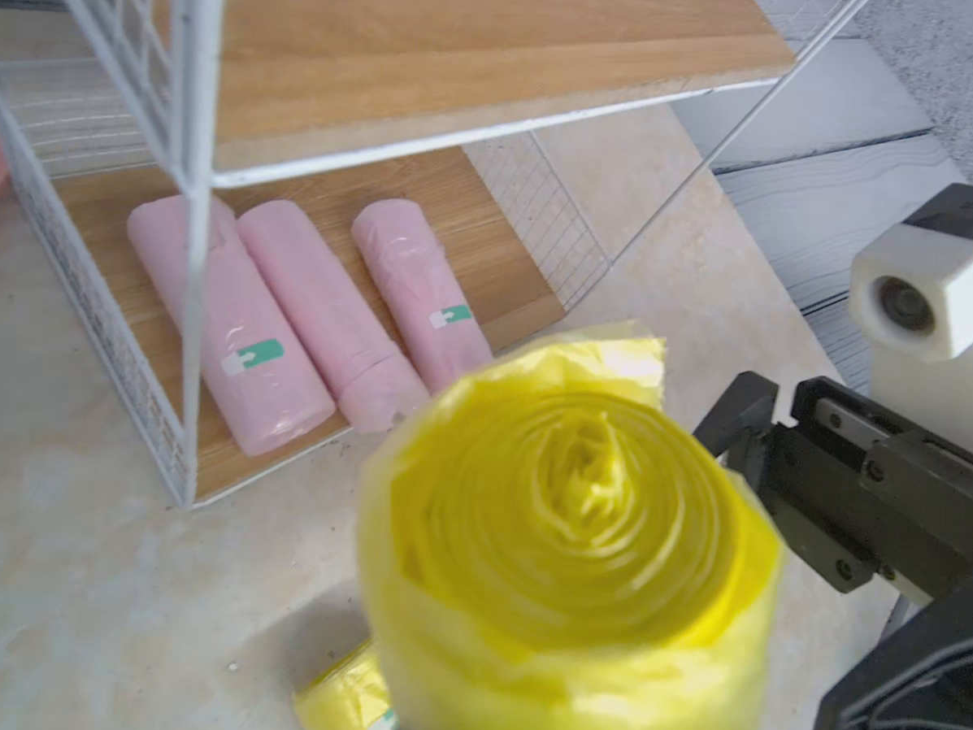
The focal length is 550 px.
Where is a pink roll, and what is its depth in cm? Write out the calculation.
Location: (403, 254)
Edges: (388, 305), (454, 274)
Apparent size = √((454 − 388)² + (305 − 274)²) = 73 px
Physical size ≈ 4.6 cm
Depth = focal length × physical size ÷ apparent size = 550 × 4.6 ÷ 73 = 34.7 cm
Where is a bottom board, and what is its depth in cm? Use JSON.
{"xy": [506, 288], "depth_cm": 44.2}
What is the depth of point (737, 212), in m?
0.758
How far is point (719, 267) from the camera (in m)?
0.642
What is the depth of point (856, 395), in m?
0.218
